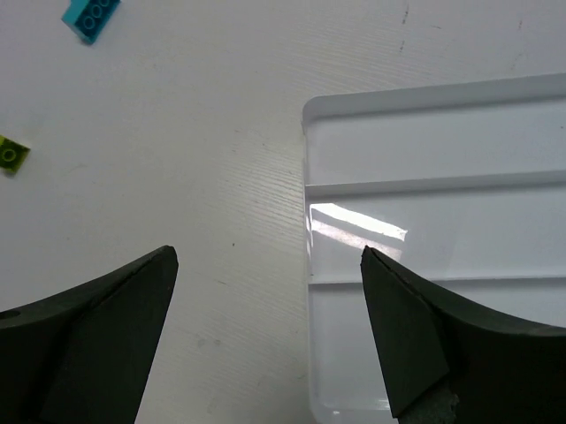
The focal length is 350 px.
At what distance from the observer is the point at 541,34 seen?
1.043 feet

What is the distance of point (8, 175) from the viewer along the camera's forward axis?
380 mm

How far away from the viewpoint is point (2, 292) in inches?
13.81

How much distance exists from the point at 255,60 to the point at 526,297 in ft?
1.08

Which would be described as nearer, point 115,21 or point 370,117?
point 370,117

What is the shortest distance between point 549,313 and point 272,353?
222 millimetres

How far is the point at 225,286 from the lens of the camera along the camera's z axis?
1.033ft

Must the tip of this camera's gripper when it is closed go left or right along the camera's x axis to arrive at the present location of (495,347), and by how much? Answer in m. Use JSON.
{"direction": "right", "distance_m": 0.042}

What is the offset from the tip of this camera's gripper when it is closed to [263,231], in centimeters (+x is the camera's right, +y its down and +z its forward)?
(-1.1, -0.3, 17.0)

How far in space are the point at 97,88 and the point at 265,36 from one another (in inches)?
7.74

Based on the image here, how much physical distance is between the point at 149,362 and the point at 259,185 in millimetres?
226

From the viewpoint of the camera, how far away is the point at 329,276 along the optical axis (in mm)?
299

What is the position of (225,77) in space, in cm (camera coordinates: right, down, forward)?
(-6.0, -14.7, 36.2)

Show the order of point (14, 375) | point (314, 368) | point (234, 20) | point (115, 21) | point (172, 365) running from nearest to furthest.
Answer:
point (14, 375)
point (314, 368)
point (172, 365)
point (234, 20)
point (115, 21)

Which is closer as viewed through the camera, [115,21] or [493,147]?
[493,147]

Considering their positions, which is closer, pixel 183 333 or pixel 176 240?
pixel 183 333

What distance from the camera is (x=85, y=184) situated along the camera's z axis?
0.36 metres

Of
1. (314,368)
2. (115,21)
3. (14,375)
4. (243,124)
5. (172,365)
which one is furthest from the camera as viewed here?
(115,21)

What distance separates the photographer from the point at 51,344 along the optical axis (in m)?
0.07

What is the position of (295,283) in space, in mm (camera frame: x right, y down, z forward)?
(11, 58, 305)

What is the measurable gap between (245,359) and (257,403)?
0.04 m

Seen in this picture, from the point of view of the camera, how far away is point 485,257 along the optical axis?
11.11 inches

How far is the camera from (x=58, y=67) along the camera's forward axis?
40.1 centimetres

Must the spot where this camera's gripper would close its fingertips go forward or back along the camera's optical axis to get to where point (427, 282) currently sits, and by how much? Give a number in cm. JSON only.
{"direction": "back", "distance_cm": 4.4}

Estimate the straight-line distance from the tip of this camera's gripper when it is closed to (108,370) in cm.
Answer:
7.4

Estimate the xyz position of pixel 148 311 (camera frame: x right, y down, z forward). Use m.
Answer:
(-0.047, 0.033, 0.119)

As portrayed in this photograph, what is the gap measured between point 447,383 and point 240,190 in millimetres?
276
